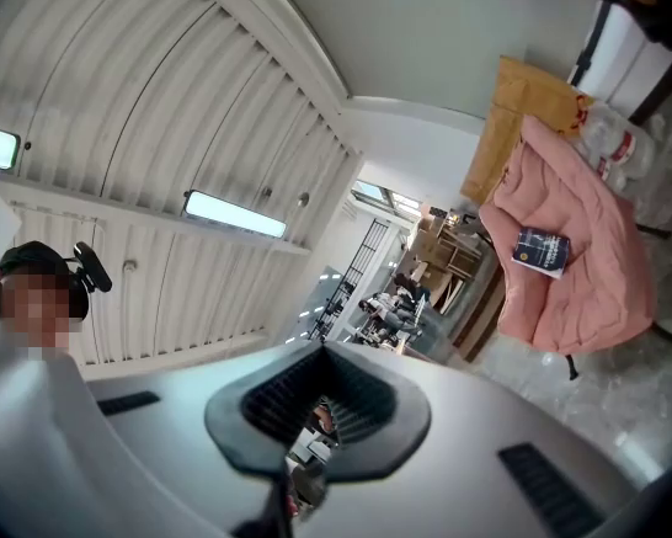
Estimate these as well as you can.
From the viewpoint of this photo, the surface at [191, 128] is 0.87 metres away.
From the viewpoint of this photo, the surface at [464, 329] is 1.75 metres away.
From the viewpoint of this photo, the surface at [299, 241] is 2.64 metres away.
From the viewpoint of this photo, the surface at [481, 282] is 1.81 metres away.
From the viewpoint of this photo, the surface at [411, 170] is 2.21 metres away.
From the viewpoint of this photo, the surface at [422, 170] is 2.06 metres away.
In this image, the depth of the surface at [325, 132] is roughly 1.90 metres.
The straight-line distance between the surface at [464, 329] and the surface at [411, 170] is 2.03 metres.
